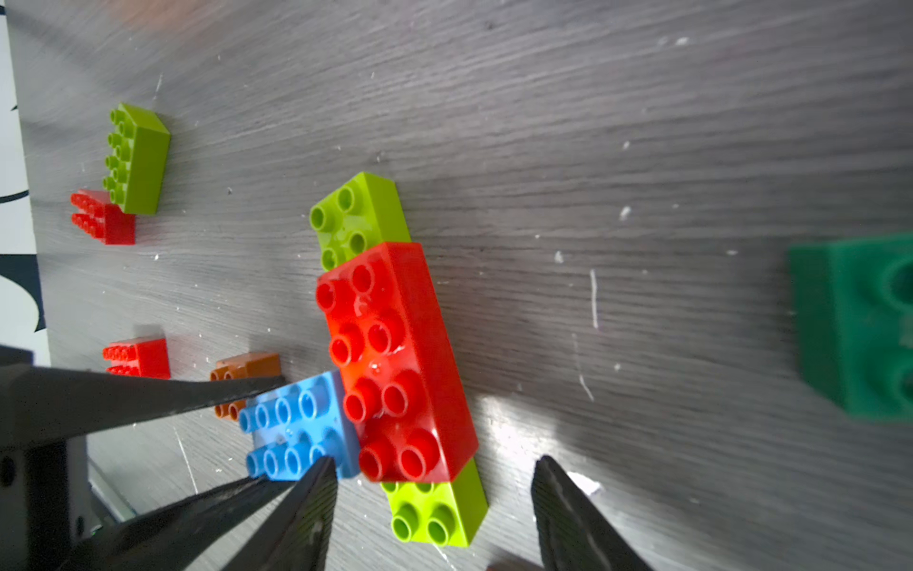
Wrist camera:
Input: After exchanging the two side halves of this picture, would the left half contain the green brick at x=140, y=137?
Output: No.
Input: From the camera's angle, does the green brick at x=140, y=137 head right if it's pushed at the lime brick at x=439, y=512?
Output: Yes.
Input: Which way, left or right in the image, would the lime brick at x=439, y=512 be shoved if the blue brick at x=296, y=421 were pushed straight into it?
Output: Right.
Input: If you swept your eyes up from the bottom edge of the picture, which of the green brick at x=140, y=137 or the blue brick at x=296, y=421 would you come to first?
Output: The blue brick.
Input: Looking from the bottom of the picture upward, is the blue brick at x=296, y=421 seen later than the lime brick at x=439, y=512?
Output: Yes.
